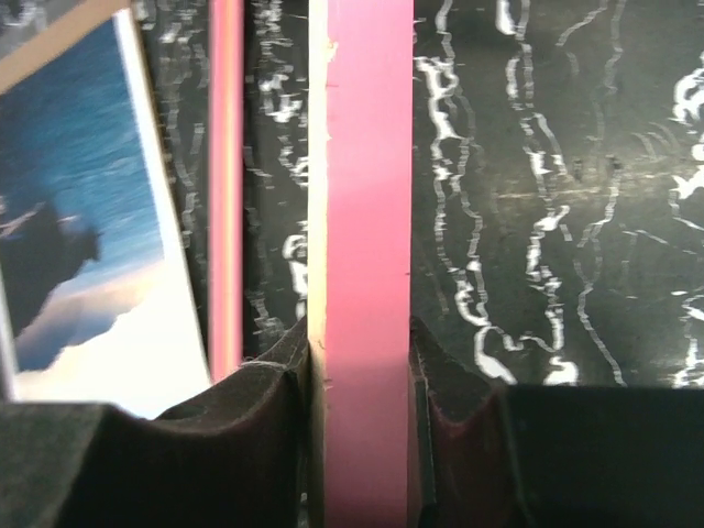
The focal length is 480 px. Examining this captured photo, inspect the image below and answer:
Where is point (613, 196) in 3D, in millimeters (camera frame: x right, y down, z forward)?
(162, -42, 284)

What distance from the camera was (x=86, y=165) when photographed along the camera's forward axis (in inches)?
19.81

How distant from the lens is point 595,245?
0.948 feet

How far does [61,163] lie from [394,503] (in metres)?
0.544

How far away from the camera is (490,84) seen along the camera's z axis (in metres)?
0.317

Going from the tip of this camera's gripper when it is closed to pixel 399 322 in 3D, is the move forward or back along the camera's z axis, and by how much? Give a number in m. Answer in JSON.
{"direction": "back", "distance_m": 0.042}

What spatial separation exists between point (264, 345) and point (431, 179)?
197mm

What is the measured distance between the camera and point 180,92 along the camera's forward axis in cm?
44.4

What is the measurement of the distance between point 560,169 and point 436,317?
130 mm

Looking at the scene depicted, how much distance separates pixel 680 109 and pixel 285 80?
28.3 centimetres

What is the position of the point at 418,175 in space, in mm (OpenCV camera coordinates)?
(49, -64, 342)

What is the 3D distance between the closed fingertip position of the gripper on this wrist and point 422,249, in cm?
20.1

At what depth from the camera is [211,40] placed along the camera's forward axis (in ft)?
1.393

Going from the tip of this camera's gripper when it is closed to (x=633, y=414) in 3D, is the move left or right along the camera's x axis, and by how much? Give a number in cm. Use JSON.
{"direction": "right", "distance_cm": 1.6}

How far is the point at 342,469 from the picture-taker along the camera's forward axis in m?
0.106

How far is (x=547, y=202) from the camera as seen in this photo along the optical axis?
302mm

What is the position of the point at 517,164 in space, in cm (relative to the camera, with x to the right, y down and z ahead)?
(11.0, -6.6, 31.0)

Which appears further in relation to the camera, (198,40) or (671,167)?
(198,40)

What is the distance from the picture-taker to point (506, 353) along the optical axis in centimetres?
31.6

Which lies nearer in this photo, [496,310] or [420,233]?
[496,310]

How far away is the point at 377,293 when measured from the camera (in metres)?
0.107

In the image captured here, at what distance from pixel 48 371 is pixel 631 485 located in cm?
62.8

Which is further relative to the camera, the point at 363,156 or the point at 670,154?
the point at 670,154

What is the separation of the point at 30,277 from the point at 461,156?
494 mm

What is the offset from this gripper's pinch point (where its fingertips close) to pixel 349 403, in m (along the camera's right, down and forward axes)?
(-0.004, 0.012, -0.043)

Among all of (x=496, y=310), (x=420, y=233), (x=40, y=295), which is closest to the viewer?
(x=496, y=310)

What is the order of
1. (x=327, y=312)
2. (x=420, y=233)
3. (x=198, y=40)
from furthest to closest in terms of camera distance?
(x=198, y=40) > (x=420, y=233) > (x=327, y=312)
